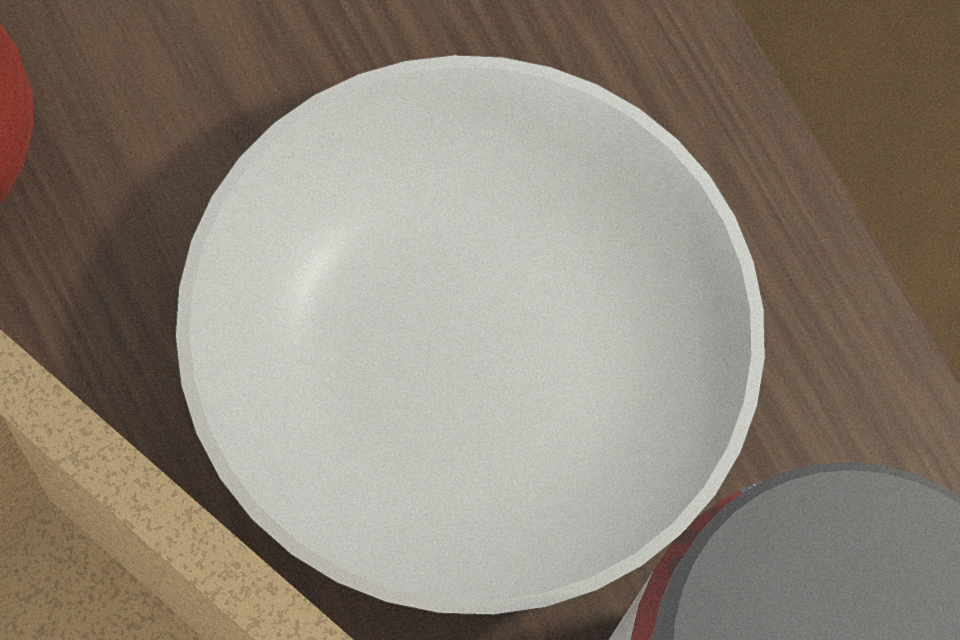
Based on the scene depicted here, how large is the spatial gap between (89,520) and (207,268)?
65 millimetres

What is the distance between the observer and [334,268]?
502 mm

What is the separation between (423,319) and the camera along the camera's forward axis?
500 millimetres

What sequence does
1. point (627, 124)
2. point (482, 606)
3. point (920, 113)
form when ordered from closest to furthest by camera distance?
point (482, 606) < point (627, 124) < point (920, 113)

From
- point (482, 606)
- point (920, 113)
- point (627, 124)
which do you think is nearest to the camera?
point (482, 606)

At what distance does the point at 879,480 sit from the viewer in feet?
1.177

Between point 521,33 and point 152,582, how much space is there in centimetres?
16.9

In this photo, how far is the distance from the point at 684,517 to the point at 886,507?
109 mm

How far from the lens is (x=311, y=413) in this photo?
1.606 feet

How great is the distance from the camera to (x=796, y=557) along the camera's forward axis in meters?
0.354

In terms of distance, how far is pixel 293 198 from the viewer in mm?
496

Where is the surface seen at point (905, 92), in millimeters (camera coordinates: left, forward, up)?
(-245, 1210, 131)

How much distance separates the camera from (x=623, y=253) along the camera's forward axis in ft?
1.654

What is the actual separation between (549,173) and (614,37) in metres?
0.047

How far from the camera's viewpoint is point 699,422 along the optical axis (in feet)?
1.580

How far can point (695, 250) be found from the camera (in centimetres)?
49.4

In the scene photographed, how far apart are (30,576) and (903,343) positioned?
0.214m

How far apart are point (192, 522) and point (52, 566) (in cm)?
8.1

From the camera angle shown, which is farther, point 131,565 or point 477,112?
point 477,112

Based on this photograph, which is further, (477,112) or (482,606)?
(477,112)

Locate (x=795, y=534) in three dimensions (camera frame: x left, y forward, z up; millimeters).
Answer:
(-53, 355, -36)

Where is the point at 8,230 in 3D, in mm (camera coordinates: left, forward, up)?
(114, 506, 22)
